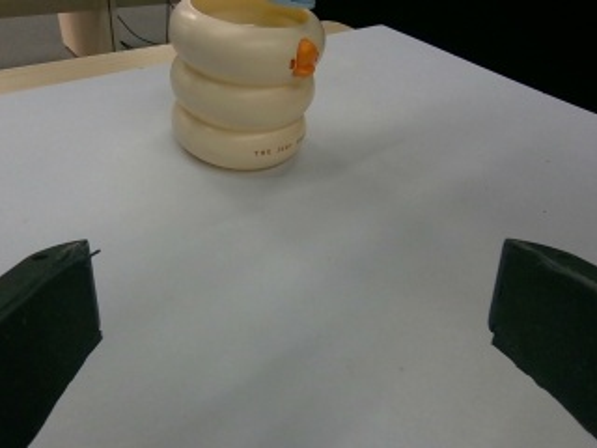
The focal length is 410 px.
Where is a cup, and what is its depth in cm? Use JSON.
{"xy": [243, 84], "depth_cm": 25.4}
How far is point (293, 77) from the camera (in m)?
0.255
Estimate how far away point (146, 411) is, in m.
0.172
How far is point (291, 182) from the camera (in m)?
0.301
